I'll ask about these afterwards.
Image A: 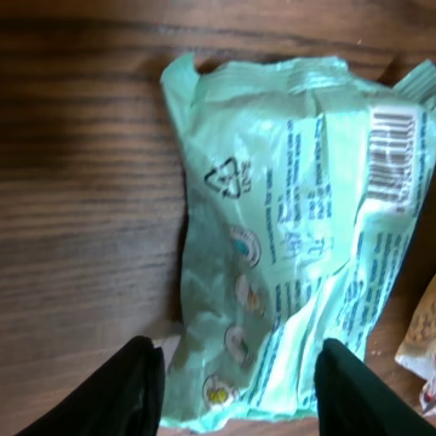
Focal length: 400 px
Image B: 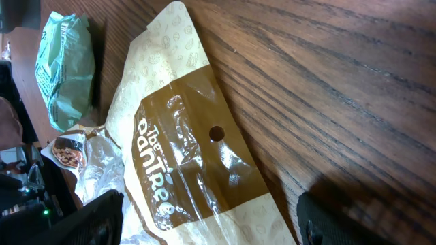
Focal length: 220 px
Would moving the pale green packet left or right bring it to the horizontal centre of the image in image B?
right
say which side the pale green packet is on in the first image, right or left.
right
